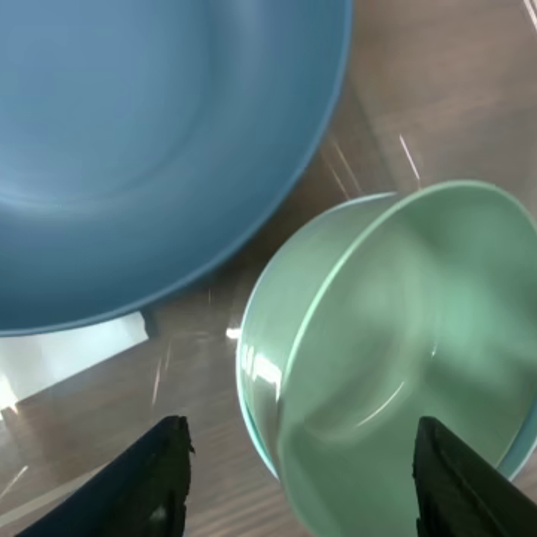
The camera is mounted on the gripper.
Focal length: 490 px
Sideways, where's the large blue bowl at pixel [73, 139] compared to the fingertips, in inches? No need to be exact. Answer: 3 in to the left
